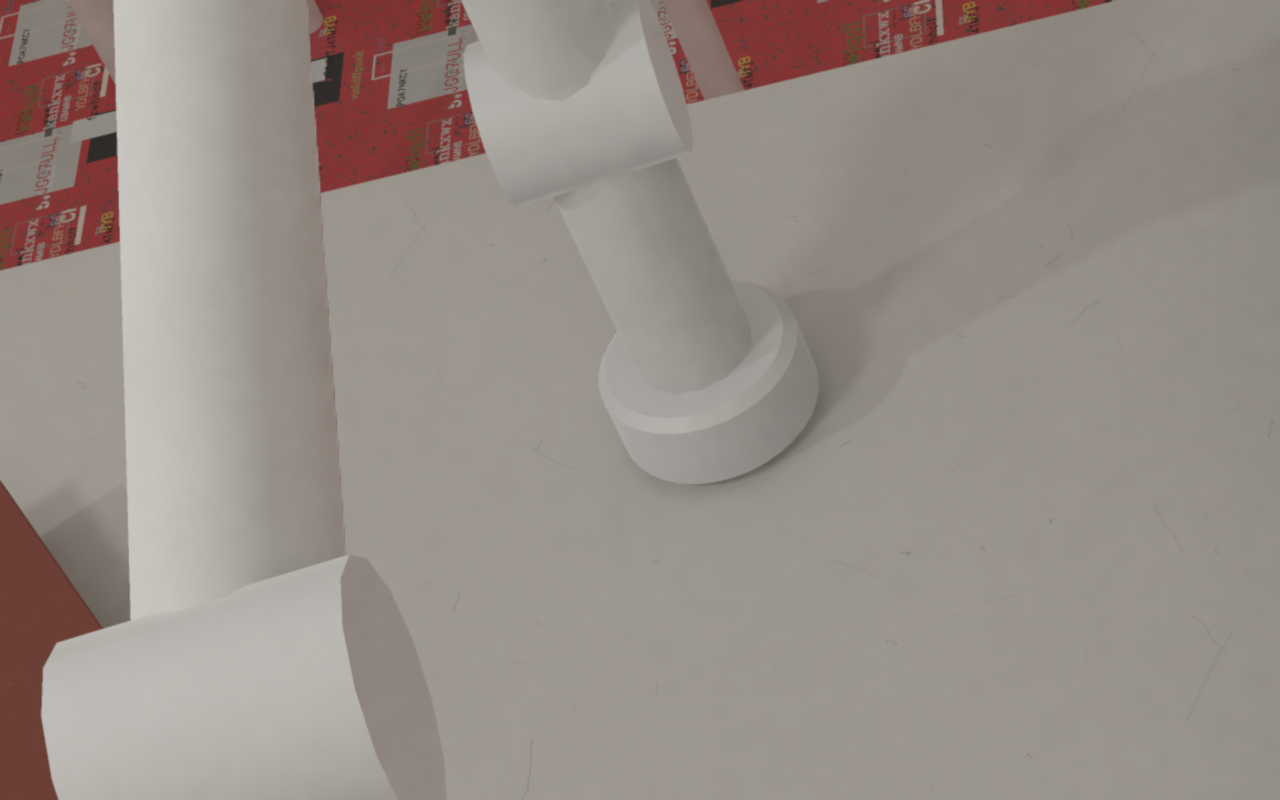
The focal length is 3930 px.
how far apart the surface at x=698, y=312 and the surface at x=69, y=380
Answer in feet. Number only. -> 1.0
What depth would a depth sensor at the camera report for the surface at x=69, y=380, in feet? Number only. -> 5.1
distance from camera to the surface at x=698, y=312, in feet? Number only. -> 4.5
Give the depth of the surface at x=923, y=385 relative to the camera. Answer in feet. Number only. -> 4.6
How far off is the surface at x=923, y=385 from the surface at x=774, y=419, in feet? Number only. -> 0.2
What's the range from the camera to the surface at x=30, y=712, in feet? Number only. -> 4.5
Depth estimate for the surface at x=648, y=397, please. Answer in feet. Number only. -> 4.6
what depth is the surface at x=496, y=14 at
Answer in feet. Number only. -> 4.2
